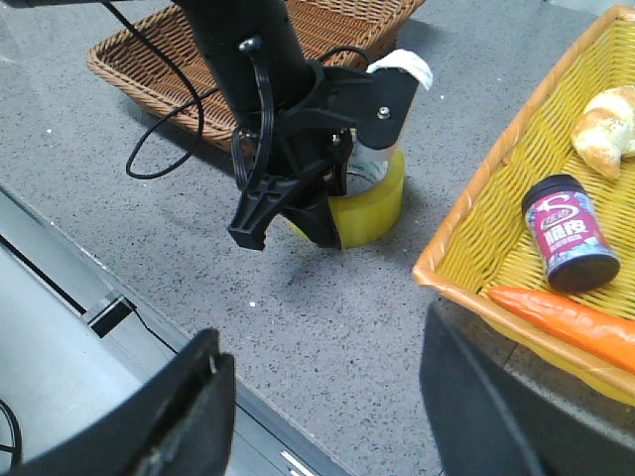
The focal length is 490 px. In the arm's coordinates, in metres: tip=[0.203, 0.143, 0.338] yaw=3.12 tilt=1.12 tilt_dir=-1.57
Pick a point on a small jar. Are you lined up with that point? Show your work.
Small jar: at (580, 262)
Going straight down, the gripper lands: below the picture
Error right in the picture ≈ 0.166 m
Error up in the picture ≈ 0.154 m
Picture right, in the arm's axes = (cos(yaw), sin(yaw)) = (cos(3.12), sin(3.12)) = (-1.000, 0.022)
Picture up, in the arm's axes = (-sin(yaw), cos(yaw)) = (-0.022, -1.000)
Move = error right * picture right + error up * picture up = 0.166 * (-1.000, 0.022) + 0.154 * (-0.022, -1.000) = (-0.169, -0.150) m
Target = tip + move = (0.203, 0.143) + (-0.169, -0.150) = (0.034, -0.007) m
Length of the move = sqrt((-0.169)^2 + (-0.150)^2) = 0.226 m
Lined up (within 0.02 m)? 0.226 >= 0.02, so no
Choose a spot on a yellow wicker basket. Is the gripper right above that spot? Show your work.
Yellow wicker basket: at (481, 248)
Going straight down, the gripper lands: below the picture
Error right in the picture ≈ 0.108 m
Error up in the picture ≈ 0.180 m
Picture right, in the arm's axes = (cos(yaw), sin(yaw)) = (cos(3.12), sin(3.12)) = (-1.000, 0.022)
Picture up, in the arm's axes = (-sin(yaw), cos(yaw)) = (-0.022, -1.000)
Move = error right * picture right + error up * picture up = 0.108 * (-1.000, 0.022) + 0.180 * (-0.022, -1.000) = (-0.112, -0.178) m
Target = tip + move = (0.203, 0.143) + (-0.112, -0.178) = (0.091, -0.035) m
Length of the move = sqrt((-0.112)^2 + (-0.178)^2) = 0.210 m
Lined up (within 0.02 m)? 0.210 >= 0.02, so no
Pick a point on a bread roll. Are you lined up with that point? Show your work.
Bread roll: at (602, 136)
Going straight down, the gripper lands: below the picture
Error right in the picture ≈ 0.230 m
Error up in the picture ≈ 0.285 m
Picture right, in the arm's axes = (cos(yaw), sin(yaw)) = (cos(3.12), sin(3.12)) = (-1.000, 0.022)
Picture up, in the arm's axes = (-sin(yaw), cos(yaw)) = (-0.022, -1.000)
Move = error right * picture right + error up * picture up = 0.230 * (-1.000, 0.022) + 0.285 * (-0.022, -1.000) = (-0.236, -0.280) m
Target = tip + move = (0.203, 0.143) + (-0.236, -0.280) = (-0.033, -0.137) m
Length of the move = sqrt((-0.236)^2 + (-0.280)^2) = 0.366 m
Lined up (within 0.02 m)? 0.366 >= 0.02, so no
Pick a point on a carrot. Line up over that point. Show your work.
Carrot: at (602, 334)
Going straight down, the gripper lands: below the picture
Error right in the picture ≈ 0.165 m
Error up in the picture ≈ 0.106 m
Picture right, in the arm's axes = (cos(yaw), sin(yaw)) = (cos(3.12), sin(3.12)) = (-1.000, 0.022)
Picture up, in the arm's axes = (-sin(yaw), cos(yaw)) = (-0.022, -1.000)
Move = error right * picture right + error up * picture up = 0.165 * (-1.000, 0.022) + 0.106 * (-0.022, -1.000) = (-0.167, -0.102) m
Target = tip + move = (0.203, 0.143) + (-0.167, -0.102) = (0.036, 0.041) m
Length of the move = sqrt((-0.167)^2 + (-0.102)^2) = 0.196 m
Lined up before the move (within 0.02 m)? 0.196 >= 0.02, so no
